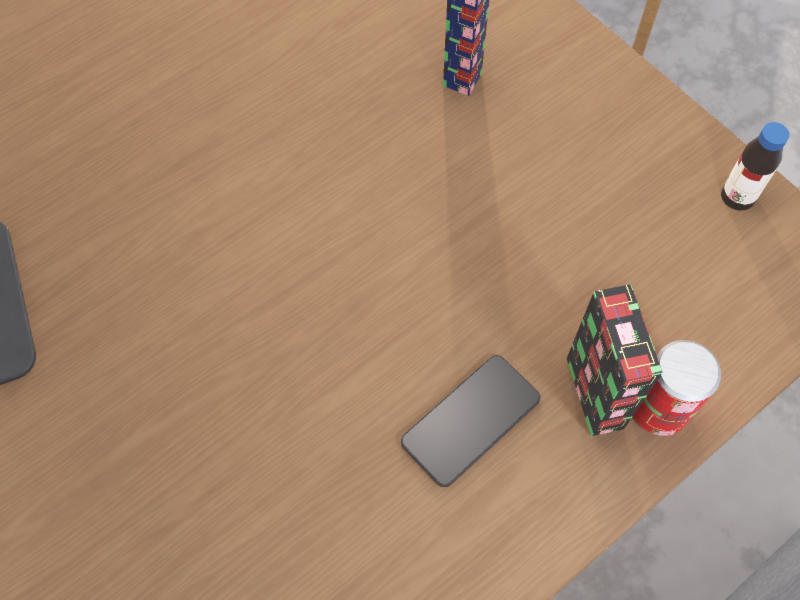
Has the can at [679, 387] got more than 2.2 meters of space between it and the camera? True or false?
false
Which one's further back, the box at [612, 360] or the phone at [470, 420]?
the phone
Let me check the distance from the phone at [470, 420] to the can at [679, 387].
0.231 meters
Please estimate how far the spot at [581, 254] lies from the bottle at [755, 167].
0.220 meters
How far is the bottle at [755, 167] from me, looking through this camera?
1.066 meters
